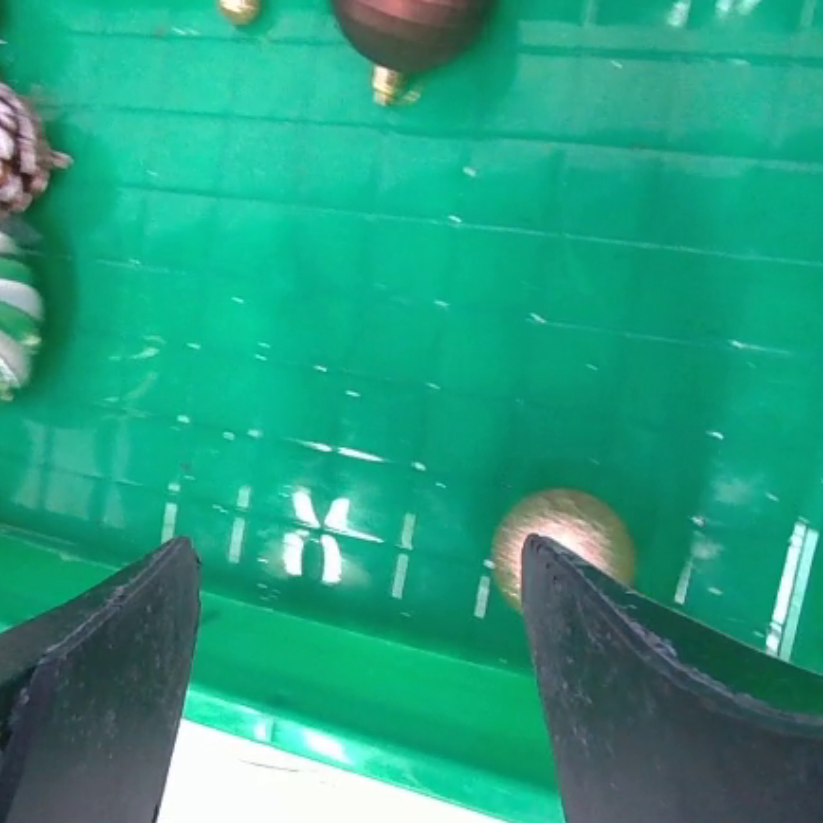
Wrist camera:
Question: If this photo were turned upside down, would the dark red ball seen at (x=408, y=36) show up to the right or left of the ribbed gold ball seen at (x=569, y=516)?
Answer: Right.

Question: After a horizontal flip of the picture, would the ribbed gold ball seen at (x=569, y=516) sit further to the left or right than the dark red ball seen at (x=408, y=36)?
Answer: Left.

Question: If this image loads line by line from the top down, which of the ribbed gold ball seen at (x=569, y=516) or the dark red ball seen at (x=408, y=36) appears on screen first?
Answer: The dark red ball.

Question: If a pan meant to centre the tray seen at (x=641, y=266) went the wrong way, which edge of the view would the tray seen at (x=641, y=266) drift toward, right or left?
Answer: Right.

